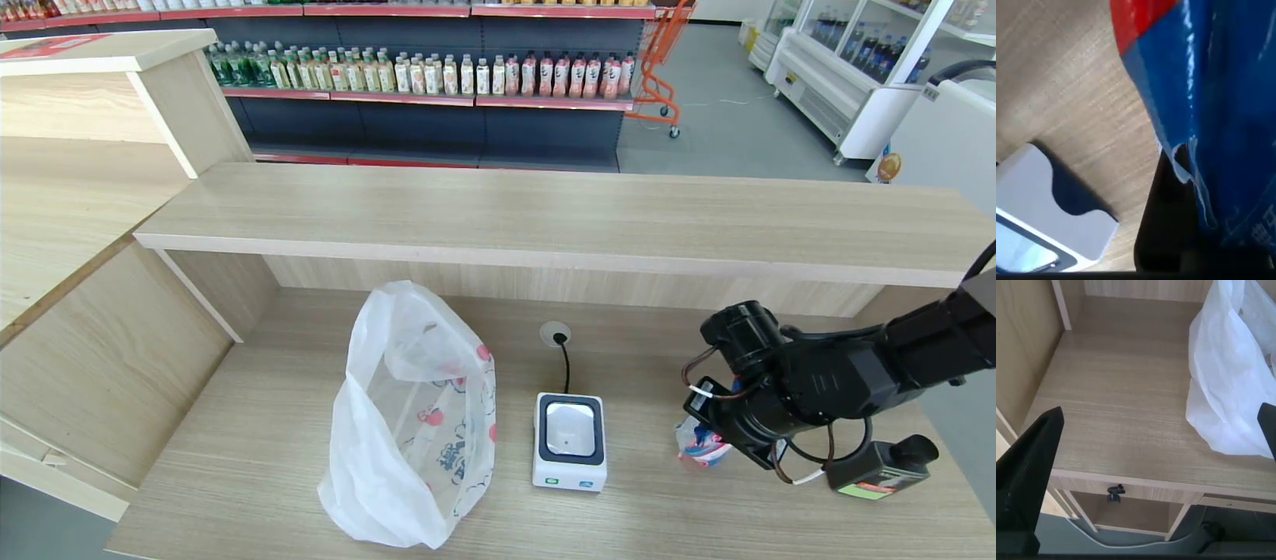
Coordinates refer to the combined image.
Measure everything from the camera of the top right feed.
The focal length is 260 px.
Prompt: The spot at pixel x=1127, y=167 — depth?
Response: 205 mm

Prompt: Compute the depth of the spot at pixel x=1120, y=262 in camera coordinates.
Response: 269 mm

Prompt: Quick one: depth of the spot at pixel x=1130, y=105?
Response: 178 mm

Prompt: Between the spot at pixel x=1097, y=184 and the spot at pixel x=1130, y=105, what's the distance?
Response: 81 mm

